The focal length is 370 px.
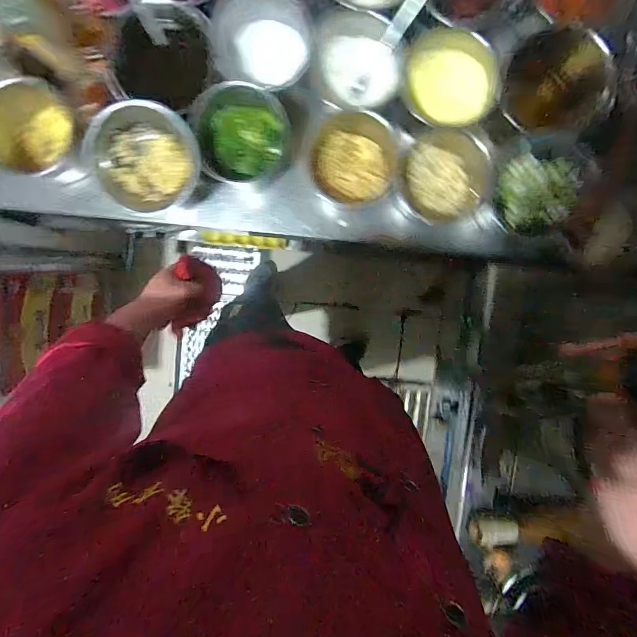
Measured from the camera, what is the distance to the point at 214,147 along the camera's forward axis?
0.64m

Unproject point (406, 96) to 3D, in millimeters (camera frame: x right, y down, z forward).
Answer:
(151, -381, 628)

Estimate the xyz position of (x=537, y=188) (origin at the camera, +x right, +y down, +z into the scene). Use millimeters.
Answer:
(364, -215, 608)

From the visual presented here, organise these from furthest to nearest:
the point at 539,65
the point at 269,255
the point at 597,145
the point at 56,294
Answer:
the point at 269,255
the point at 56,294
the point at 539,65
the point at 597,145

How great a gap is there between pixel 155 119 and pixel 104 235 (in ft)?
2.71

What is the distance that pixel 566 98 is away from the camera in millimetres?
613

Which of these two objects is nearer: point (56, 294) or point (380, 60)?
point (380, 60)

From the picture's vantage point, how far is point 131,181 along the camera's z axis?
25.25 inches

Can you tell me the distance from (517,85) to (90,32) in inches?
28.97

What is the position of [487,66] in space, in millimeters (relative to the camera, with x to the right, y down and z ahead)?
(271, -404, 586)

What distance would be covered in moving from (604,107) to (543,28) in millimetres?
171

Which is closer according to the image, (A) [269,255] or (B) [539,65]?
(B) [539,65]

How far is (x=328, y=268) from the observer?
50.61 inches

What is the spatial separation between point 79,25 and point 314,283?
888mm

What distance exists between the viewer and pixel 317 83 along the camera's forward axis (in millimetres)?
619

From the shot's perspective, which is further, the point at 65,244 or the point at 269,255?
the point at 269,255

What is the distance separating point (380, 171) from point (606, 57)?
36.8cm

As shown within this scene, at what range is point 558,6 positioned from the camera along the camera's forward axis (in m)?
0.65

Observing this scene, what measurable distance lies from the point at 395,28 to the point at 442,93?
12.5 centimetres

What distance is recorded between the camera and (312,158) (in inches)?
26.14

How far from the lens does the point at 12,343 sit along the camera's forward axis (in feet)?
3.13

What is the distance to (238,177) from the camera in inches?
25.26

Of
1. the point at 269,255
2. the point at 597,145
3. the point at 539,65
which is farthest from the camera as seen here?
the point at 269,255
